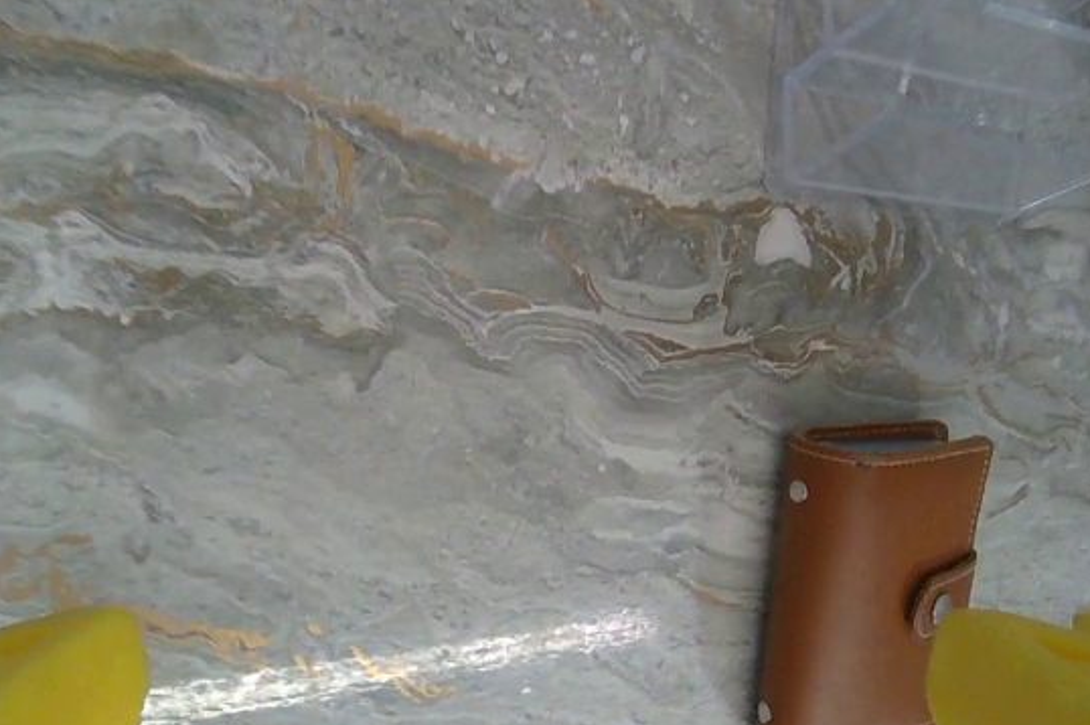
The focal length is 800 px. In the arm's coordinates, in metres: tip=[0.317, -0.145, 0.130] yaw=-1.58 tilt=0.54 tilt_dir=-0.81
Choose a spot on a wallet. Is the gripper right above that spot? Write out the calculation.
Wallet: at (882, 501)
Going straight down, the gripper lands at: (353, 461)
Error right in the image ≈ 0.147 m
Error up in the image ≈ -0.019 m
Image right, in the arm's axes = (cos(yaw), sin(yaw)) = (cos(-1.58), sin(-1.58)) = (-0.009, -1.000)
Image up, in the arm's axes = (-sin(yaw), cos(yaw)) = (1.000, -0.009)
Move = error right * image right + error up * image up = 0.147 * (-0.009, -1.000) + (-0.019) * (1.000, -0.009) = (-0.020, -0.147) m
New position = tip + move = (0.317, -0.145) + (-0.020, -0.147) = (0.297, -0.292) m
Length of the move = sqrt((-0.020)^2 + (-0.147)^2) = 0.148 m
Lined up (within 0.02 m)? 0.148 >= 0.02, so no
